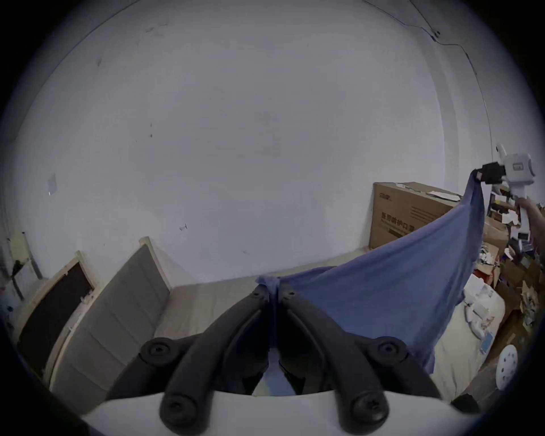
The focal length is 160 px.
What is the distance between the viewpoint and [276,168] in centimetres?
82.3

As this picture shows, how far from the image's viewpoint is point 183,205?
2.580ft

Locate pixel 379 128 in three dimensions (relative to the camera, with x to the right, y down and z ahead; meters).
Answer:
(0.729, -0.616, 0.836)

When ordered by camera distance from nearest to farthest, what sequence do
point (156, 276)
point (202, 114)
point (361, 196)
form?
point (202, 114), point (156, 276), point (361, 196)

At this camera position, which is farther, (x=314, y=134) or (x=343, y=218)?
(x=343, y=218)

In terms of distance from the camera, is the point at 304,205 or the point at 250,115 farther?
the point at 304,205

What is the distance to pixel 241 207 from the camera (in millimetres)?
853

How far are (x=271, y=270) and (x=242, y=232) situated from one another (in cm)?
32.2

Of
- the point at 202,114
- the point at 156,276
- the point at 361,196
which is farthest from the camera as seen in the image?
the point at 361,196

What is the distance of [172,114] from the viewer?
0.617 m

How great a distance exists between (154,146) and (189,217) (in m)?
0.439

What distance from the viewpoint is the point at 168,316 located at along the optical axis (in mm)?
663

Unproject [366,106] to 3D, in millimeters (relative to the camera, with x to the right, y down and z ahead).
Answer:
(615, -736, 775)

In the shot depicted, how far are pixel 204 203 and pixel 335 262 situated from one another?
2.919 feet

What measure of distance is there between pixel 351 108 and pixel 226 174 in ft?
2.804

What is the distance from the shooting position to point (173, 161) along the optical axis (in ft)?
2.302

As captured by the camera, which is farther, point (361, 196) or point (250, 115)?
point (361, 196)

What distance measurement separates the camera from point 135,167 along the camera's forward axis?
657 mm

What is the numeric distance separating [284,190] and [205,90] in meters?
0.697

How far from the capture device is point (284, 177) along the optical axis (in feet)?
2.777

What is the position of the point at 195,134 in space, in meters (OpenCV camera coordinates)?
(-0.391, -0.427, 0.684)

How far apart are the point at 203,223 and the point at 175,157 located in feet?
1.269

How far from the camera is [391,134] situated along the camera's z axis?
2.825ft
